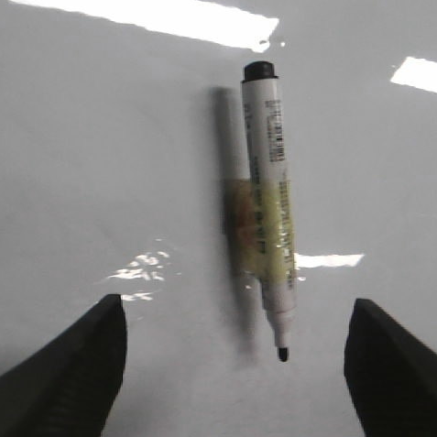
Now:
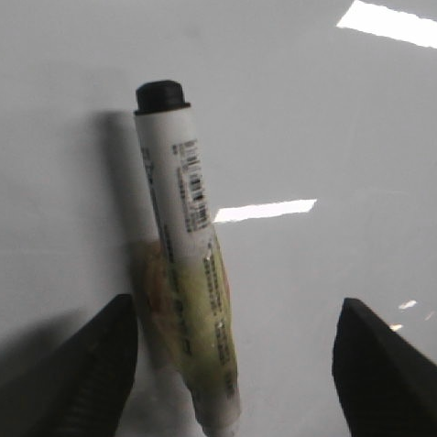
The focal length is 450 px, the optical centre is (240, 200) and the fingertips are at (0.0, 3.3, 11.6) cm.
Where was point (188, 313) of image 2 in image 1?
[265, 221]
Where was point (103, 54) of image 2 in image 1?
[221, 49]
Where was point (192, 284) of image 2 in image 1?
[271, 199]
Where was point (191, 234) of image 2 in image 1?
[272, 163]
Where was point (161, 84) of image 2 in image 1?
[261, 63]
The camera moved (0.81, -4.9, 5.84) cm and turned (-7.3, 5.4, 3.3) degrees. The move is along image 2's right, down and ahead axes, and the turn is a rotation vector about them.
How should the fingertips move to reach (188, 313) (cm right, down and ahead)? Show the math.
Match in image 1: (265, 221)
Lens distortion: small
With the camera's turn undone = (265, 221) rotated by (7.3, -5.4, -3.3) degrees = (222, 163)
Shift in y = 163 - 313 = -150 px
Pixels from centre = 163 - 200 = -37 px
Depth = (focal length * move down - pixels from centre * move ahead) / shift = (450 * (-4.9) - (-37) * 5.84) / (-150) = (-2205 - (-216.08)) / (-150) = -1988.92 / (-150) = 13.3 cm
Right of the camera = (x - centre x) * depth / focal length = (188 - 240) * 13.3 / 450 = -1.5 cm
Down from the camera = (y - centre y) * depth / focal length = (313 - 200) * 13.3 / 450 = 3.3 cm
Offset = (right, down, depth) - fingertips = (-1.5, 3.3, 13.3) - (0.0, 3.3, 11.6) = (-1.5, 0.0, 1.7) cm
Between the fingers? maybe
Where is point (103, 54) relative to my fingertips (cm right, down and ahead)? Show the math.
Match in image 1: (221, 49)
Lens distortion: small
With the camera's turn undone = (221, 49) rotated by (7.3, -5.4, -3.3) degrees = (165, -17)
Shift in y = -17 - 54 = -71 px
Pixels from centre = -17 - 200 = -217 px
Depth = (focal length * move down - pixels from centre * move ahead) / shift = (450 * (-4.9) - (-217) * 5.84) / (-71) = (-2205 - (-1267.28)) / (-71) = -937.72 / (-71) = 13.2 cm
Right of the camera = (x - centre x) * depth / focal length = (103 - 240) * 13.2 / 450 = -4.0 cm
Down from the camera = (y - centre y) * depth / focal length = (54 - 200) * 13.2 / 450 = -4.3 cm
Offset = (right, down, depth) - fingertips = (-4.0, -4.3, 13.2) - (0.0, 3.3, 11.6) = (-4.0, -7.6, 1.6) cm
Between the fingers? no
